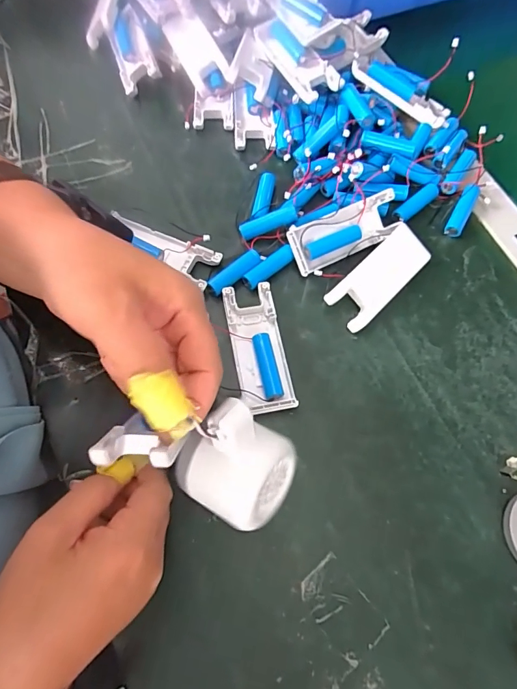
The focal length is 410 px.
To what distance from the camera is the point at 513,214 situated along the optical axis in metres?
0.38

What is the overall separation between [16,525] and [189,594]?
115 millimetres

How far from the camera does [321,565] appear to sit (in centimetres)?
27.4

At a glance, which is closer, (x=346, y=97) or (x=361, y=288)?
(x=361, y=288)

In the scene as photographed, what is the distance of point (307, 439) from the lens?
0.30 meters

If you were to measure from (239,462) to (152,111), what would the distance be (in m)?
0.37

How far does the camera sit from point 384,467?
301mm

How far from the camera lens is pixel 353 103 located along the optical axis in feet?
1.30

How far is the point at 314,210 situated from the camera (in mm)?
371

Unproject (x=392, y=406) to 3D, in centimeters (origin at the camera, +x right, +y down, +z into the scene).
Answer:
(10.3, 4.8, 31.8)

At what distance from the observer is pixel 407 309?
0.35 m

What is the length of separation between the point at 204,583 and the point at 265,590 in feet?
0.13

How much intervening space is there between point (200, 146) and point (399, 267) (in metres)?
0.23

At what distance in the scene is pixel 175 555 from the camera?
0.890 ft

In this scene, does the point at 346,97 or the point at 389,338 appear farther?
the point at 346,97

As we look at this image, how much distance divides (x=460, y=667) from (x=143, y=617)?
0.651 ft

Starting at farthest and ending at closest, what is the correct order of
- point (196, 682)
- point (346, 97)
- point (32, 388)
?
point (346, 97)
point (32, 388)
point (196, 682)

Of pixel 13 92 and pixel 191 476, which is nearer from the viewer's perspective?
pixel 191 476

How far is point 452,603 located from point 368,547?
0.203 ft

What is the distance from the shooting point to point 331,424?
0.31 metres

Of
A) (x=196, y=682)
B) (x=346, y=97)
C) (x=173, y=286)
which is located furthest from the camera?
(x=346, y=97)

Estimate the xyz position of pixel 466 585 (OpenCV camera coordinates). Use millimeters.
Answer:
(138, 160, 274)

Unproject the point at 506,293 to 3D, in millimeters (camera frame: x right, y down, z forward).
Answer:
(213, -44, 355)
